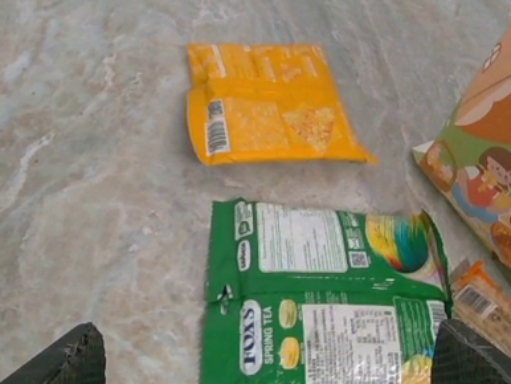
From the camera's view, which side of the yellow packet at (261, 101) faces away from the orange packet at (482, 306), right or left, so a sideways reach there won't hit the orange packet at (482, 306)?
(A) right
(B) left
B
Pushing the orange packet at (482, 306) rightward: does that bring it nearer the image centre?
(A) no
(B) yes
A
